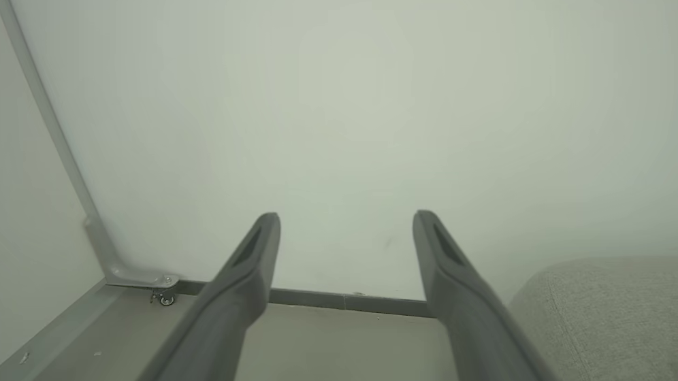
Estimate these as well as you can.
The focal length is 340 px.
**How much distance separates the camera from the spot at pixel (69, 18)? Roughly is fine.**
About 66 cm

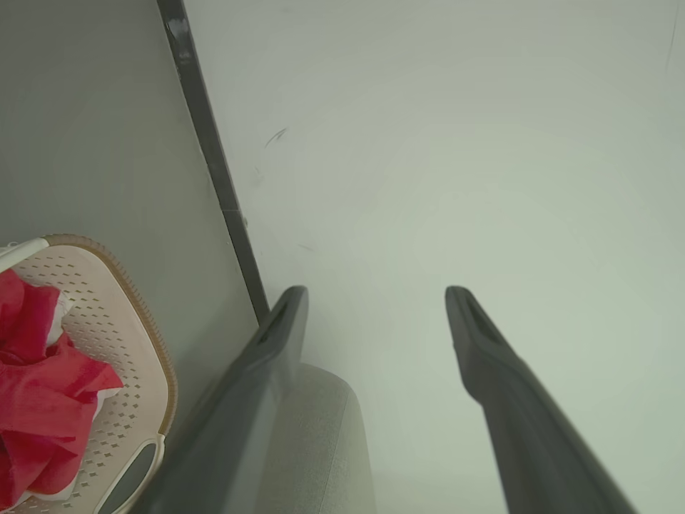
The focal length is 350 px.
**How much distance separates the camera from the spot at pixel (26, 193)? Roughly is fine.**
About 47 cm

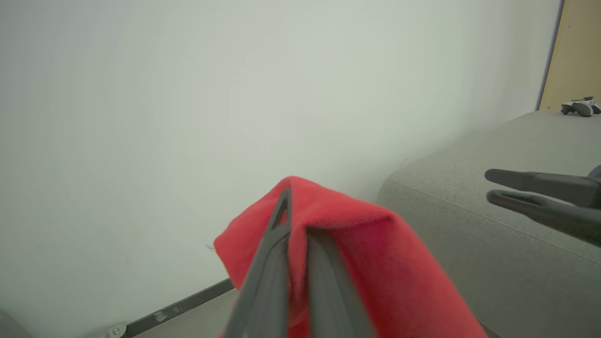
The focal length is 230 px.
**How much distance separates the camera from the spot at pixel (299, 99)? Roughly is fine.**
About 68 cm

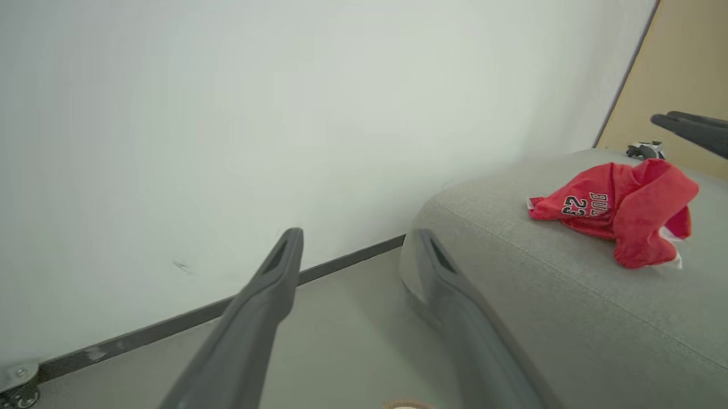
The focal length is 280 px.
**How much distance separates the camera from the spot at pixel (337, 44)? Roughly is fine.**
About 57 cm

